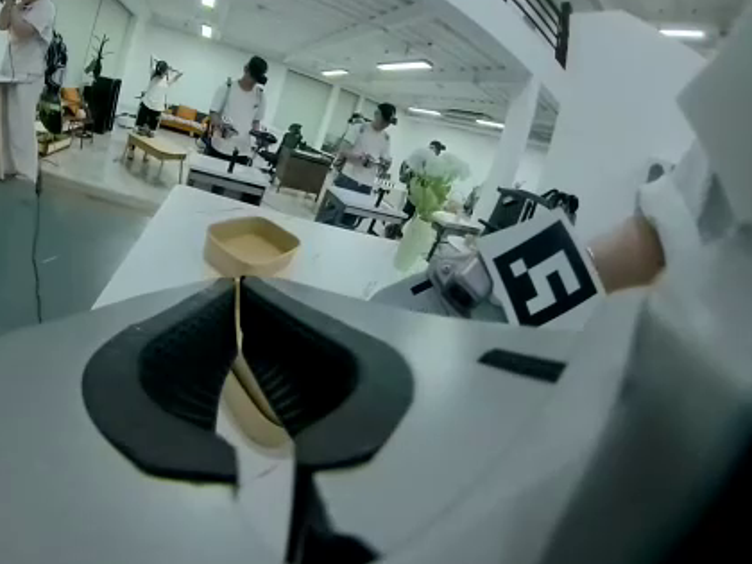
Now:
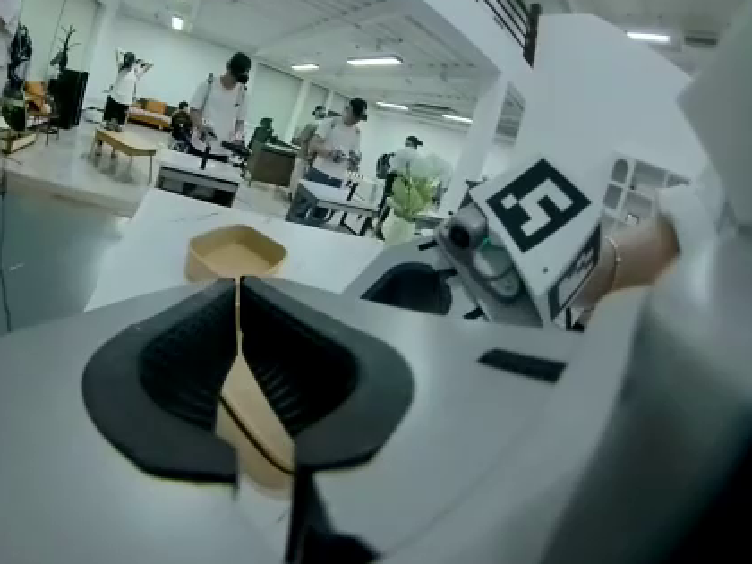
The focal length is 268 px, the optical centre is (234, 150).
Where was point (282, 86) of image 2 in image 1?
[312, 93]
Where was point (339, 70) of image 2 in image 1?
[368, 76]
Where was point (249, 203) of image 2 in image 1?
[277, 207]
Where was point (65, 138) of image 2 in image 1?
[99, 143]
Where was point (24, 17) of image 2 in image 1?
[58, 26]
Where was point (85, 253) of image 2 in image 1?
[114, 250]
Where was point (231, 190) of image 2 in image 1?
[258, 194]
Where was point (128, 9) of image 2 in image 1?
[159, 19]
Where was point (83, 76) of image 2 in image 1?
[116, 83]
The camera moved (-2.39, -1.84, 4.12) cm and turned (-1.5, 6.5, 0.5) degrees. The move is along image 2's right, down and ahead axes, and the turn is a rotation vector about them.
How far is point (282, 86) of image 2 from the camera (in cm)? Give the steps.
Match in image 1: (312, 93)
Lens distortion: small
Corrected for the turn = (312, 93) rotated by (1.5, -6.5, -0.5) degrees = (280, 87)
Shift in x = 280 − 282 = -2 px, too small to triangulate
Estimated depth ≈ 495.7 cm
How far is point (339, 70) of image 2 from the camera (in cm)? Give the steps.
Match in image 1: (368, 76)
Lens distortion: too large to triangulate
Estimated depth ≈ 452.6 cm
